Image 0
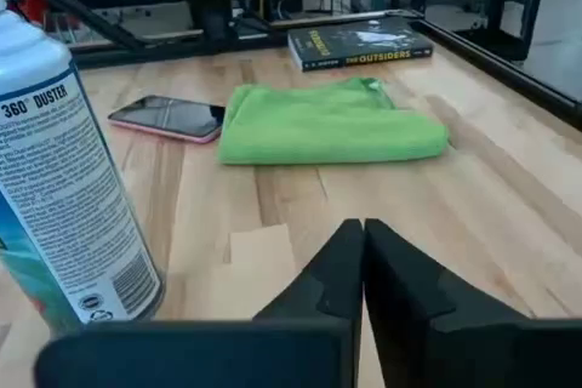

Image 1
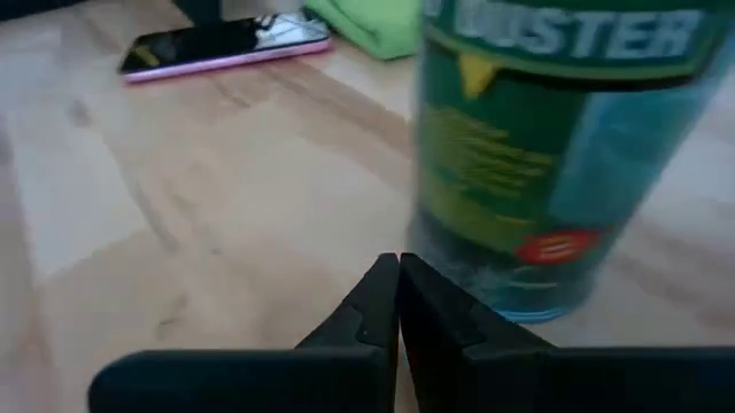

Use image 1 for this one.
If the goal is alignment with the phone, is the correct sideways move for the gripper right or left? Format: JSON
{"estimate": "left"}

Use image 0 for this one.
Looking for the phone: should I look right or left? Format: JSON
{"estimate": "left"}

